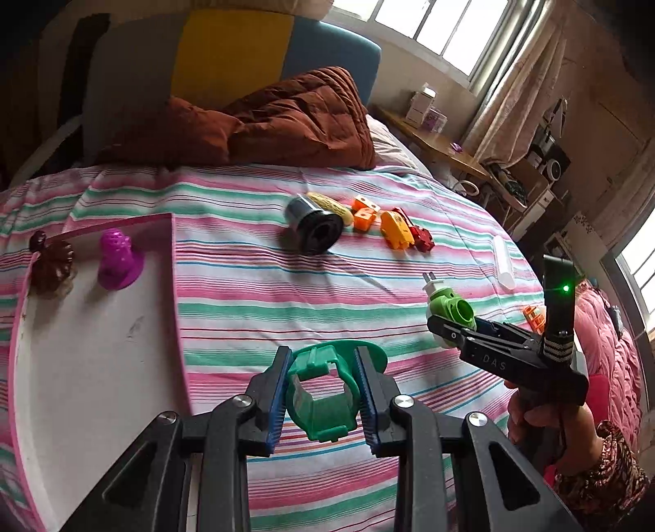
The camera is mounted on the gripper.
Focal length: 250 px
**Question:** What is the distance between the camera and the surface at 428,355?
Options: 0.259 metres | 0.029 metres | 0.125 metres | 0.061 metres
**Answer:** 0.259 metres

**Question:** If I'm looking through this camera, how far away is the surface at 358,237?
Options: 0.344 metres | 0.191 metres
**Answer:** 0.344 metres

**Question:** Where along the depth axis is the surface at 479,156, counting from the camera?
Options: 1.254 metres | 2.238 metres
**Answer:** 1.254 metres

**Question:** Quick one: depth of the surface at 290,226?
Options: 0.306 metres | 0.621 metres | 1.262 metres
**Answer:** 0.306 metres

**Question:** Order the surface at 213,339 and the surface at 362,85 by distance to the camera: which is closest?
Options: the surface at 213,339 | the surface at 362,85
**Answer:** the surface at 213,339

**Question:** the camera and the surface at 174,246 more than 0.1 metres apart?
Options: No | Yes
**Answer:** Yes

